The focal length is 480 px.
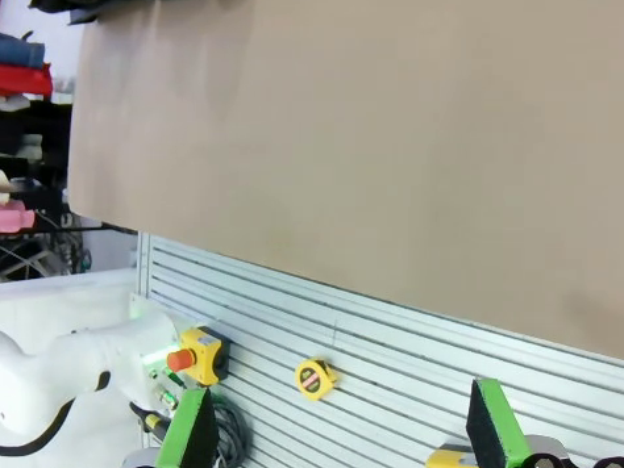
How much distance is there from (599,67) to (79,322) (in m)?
2.024

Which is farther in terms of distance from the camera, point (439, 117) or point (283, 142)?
point (283, 142)

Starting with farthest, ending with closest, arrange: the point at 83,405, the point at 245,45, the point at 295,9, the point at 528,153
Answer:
the point at 83,405 > the point at 245,45 > the point at 295,9 > the point at 528,153

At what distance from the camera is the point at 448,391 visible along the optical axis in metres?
0.571

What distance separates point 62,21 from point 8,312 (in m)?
2.589

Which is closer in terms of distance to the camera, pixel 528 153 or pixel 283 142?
pixel 528 153

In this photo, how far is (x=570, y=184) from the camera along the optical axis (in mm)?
352

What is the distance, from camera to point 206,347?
2.581 ft

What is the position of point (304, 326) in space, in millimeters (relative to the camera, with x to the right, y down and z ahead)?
(-12, 140, 715)

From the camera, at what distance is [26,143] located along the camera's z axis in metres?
1.543

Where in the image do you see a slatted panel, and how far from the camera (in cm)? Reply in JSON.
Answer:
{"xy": [440, 354], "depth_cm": 57.7}

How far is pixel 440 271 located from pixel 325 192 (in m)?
0.151

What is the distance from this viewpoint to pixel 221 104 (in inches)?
23.62

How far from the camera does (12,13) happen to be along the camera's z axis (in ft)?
13.544

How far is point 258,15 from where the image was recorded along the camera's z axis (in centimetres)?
55.4

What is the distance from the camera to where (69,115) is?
171.8 centimetres

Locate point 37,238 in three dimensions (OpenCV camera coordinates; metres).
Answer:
(-2.178, 0.015, 3.366)

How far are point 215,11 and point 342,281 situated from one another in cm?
40.9
